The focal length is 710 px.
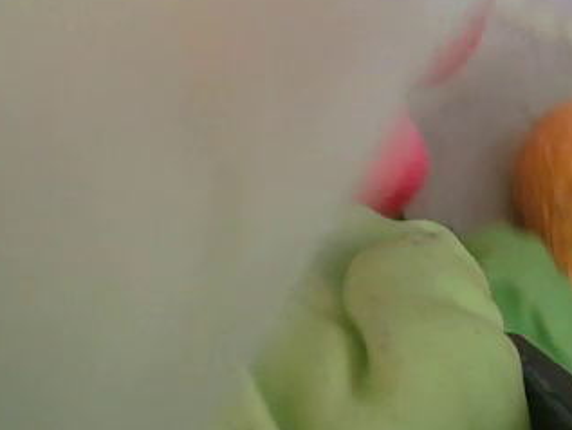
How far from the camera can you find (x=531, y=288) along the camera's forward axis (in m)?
0.155

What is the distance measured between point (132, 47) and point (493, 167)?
12.2 centimetres

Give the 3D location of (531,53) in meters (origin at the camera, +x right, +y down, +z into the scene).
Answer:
(0.087, -0.057, 0.247)

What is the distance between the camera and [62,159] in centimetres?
18.4

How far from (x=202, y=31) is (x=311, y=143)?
0.046 meters

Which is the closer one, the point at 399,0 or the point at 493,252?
the point at 493,252

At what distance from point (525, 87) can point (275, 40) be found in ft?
0.304

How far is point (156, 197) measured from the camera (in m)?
0.190

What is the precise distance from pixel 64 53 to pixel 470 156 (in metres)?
0.131

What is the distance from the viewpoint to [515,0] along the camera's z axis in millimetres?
250

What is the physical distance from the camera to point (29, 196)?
0.179 metres

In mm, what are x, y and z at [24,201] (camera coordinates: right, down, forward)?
(-67, -4, 178)

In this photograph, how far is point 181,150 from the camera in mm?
195

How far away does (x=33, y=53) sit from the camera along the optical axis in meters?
0.187

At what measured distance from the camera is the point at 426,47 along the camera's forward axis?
0.760 feet

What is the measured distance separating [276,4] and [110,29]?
0.052 m

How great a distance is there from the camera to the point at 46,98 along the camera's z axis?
7.28 inches

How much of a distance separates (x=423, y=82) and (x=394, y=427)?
17.3 cm

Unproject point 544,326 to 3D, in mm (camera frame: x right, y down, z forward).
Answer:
(54, 23, 153)
